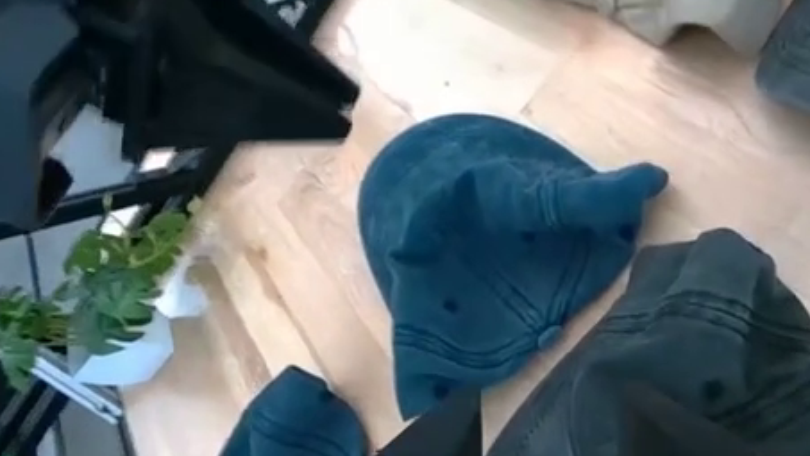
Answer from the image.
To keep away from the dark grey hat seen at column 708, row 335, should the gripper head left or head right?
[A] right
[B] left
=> [B]
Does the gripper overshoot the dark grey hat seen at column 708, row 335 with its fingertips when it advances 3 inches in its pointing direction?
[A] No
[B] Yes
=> [A]
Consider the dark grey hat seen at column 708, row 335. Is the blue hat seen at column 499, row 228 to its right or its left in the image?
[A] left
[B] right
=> [A]
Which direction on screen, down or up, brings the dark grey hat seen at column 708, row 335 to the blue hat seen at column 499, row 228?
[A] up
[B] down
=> [A]
